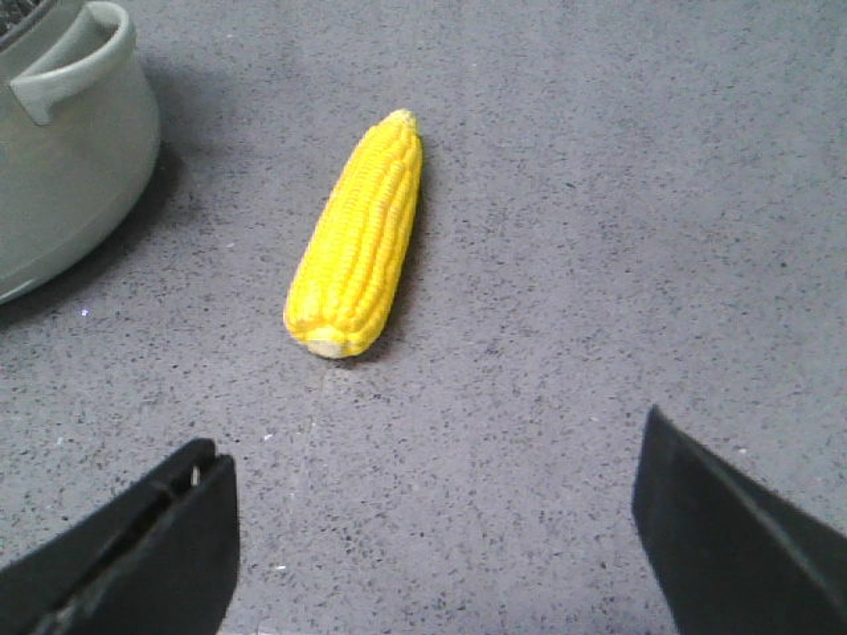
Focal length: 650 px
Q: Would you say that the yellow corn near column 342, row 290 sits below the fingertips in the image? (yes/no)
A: No.
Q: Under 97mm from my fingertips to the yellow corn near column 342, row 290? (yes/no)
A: No.
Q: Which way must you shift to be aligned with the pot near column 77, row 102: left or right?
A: Left.
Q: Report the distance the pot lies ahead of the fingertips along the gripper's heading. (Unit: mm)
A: 245mm.
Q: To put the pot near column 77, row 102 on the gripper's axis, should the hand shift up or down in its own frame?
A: Up.
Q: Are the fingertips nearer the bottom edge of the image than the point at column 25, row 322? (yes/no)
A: Yes.
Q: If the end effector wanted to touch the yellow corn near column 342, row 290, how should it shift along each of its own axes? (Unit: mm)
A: Left by 41mm, down by 33mm and forward by 196mm.
